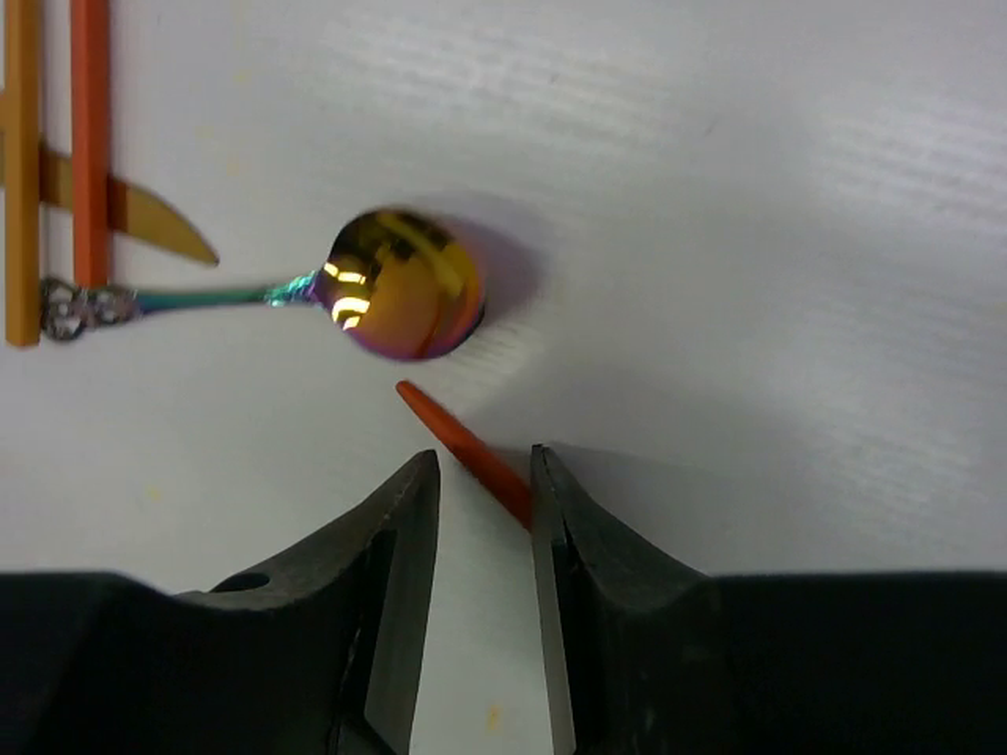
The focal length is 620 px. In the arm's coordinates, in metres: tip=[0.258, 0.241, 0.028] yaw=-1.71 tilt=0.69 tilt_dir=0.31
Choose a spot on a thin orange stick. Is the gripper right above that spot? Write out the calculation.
Thin orange stick: at (22, 137)
Where the gripper would land: (492, 454)
Gap right in the picture ≈ -0.130 m
Gap up in the picture ≈ 0.080 m
Picture right, in the arm's axes = (cos(yaw), sin(yaw)) = (cos(-1.71), sin(-1.71)) = (-0.139, -0.990)
Picture up, in the arm's axes = (-sin(yaw), cos(yaw)) = (0.990, -0.139)
Move = gap right × picture right + gap up × picture up = -0.130 × (-0.139, -0.990) + 0.080 × (0.990, -0.139) = (0.097, 0.118) m
Target = tip + move = (0.258, 0.241) + (0.097, 0.118) = (0.355, 0.359) m
Length of the move = √(0.097² + 0.118²) = 0.153 m
Lined up (within 0.02 m)? 0.153 ≥ 0.02, so no
